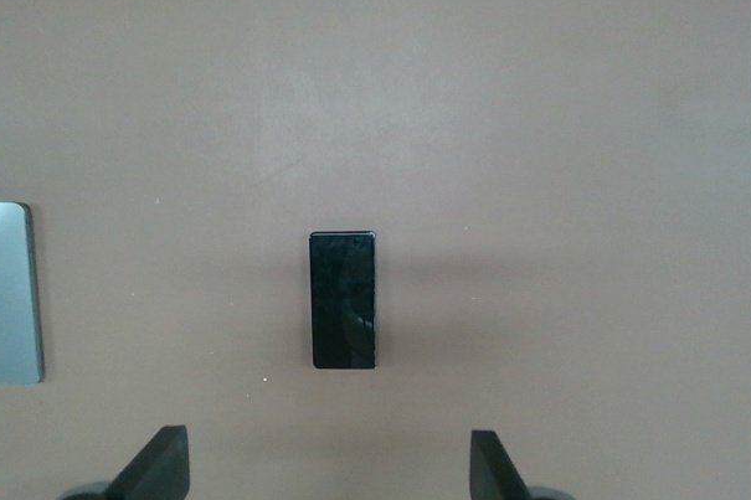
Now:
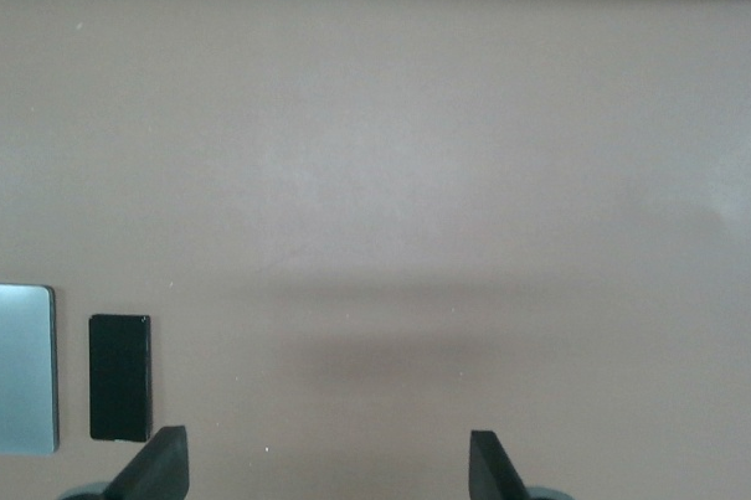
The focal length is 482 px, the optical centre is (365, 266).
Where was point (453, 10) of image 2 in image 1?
out of view
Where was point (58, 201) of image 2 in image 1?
[28, 107]
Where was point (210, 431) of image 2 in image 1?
[205, 360]
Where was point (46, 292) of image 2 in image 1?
[21, 209]
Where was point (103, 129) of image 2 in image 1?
[73, 22]
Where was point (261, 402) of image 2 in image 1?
[259, 329]
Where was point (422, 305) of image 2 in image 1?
[434, 222]
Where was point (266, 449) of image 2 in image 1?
[265, 379]
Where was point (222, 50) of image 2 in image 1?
out of view
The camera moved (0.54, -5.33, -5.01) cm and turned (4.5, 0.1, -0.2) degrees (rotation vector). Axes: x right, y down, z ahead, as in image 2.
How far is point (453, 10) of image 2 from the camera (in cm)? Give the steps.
In image 1: out of view, so can't triangulate
Estimated depth ≈ 54.4 cm
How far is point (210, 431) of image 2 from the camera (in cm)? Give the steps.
In image 1: (205, 360)
Lens distortion: small
Corrected for the turn = (205, 360) rotated by (-4.5, -0.1, 0.2) degrees = (201, 399)
Parallax in y = 399 - 431 = -32 px
Pixels from centre = 399 - 266 = 133 px
Depth = (focal length * move down - pixels from centre * move ahead) / parallax = (482 * (-5.33) - 133 * (-5.01)) / (-32) = (-2569.06 - (-666.33)) / (-32) = -1902.73 / (-32) = 59.5 cm
